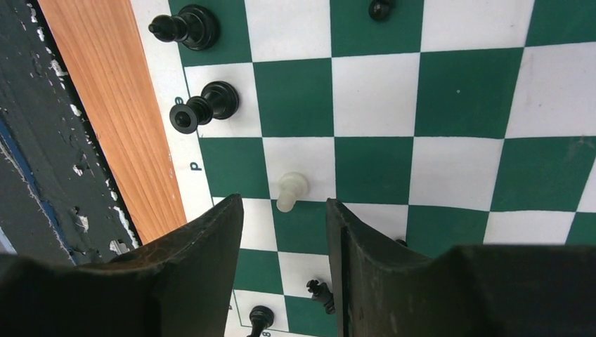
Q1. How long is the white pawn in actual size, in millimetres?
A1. 20 millimetres

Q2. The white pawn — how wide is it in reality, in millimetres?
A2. 14 millimetres

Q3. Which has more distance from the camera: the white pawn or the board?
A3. the white pawn

